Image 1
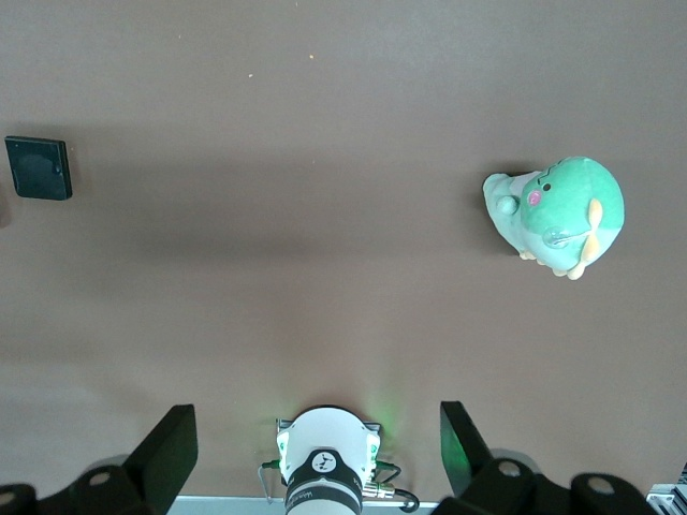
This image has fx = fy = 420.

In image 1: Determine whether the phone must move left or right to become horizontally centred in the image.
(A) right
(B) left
A

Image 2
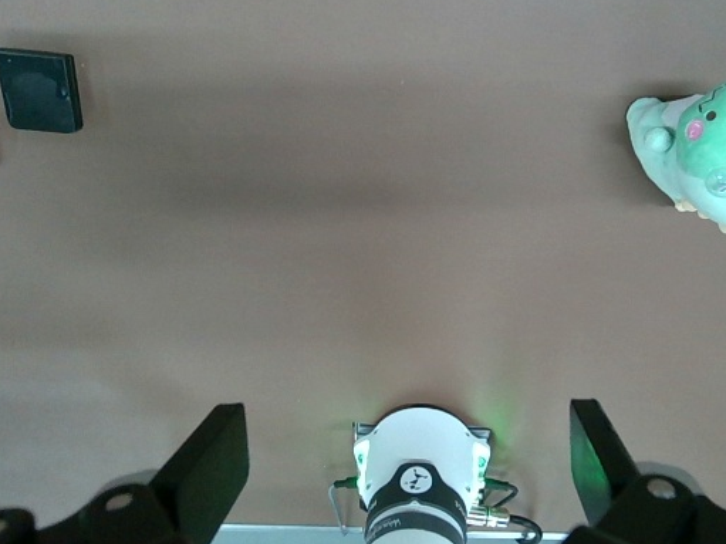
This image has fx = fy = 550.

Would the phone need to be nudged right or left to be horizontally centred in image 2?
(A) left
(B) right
B

